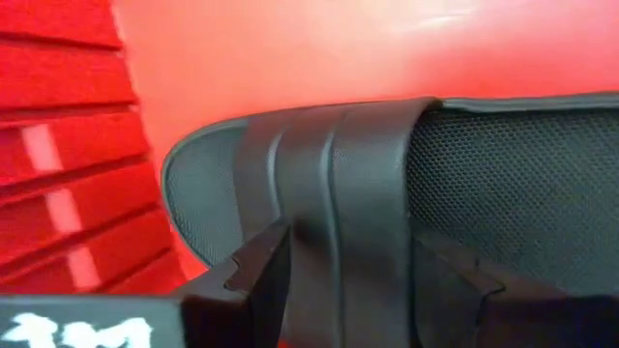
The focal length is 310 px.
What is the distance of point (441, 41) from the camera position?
0.356 ft

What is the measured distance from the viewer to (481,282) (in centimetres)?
6.1

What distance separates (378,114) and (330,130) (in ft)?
0.052

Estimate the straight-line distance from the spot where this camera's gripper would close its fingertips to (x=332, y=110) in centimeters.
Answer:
4.1

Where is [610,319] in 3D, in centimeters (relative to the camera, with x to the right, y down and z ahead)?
(3.5, 1.7, 3.6)

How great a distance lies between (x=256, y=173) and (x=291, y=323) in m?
0.060

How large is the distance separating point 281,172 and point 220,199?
0.173 ft

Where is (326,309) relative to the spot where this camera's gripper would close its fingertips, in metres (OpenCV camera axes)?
(-0.005, 0.029, 0.001)

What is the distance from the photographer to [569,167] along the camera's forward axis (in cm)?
9.1

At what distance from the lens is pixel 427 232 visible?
0.088m

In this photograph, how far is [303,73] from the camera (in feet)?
0.424

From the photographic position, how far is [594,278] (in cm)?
9.7

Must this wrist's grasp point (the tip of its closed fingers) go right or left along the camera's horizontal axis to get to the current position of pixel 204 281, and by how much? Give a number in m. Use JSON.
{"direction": "left", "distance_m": 0.031}

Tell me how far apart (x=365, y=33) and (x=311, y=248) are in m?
0.082

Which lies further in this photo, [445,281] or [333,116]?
[333,116]

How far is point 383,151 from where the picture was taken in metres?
0.090

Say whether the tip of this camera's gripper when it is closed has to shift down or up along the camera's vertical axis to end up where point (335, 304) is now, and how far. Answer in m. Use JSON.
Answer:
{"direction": "down", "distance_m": 0.026}

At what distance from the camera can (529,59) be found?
10.1 centimetres

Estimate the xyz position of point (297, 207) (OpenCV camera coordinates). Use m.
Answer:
(-0.004, 0.011, 0.105)

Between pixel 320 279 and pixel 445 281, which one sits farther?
pixel 320 279

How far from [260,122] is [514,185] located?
0.297 ft

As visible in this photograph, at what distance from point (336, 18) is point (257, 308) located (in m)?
0.107

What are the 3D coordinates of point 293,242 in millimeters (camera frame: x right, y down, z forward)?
(-6, 24, 110)

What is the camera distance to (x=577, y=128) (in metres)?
0.089
